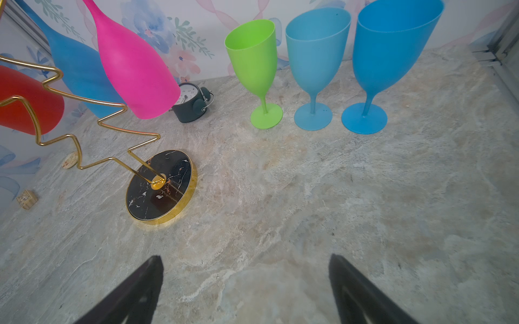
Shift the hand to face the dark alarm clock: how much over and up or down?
About 12.6 centimeters left and 0.4 centimeters up.
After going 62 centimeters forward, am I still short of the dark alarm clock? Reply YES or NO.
NO
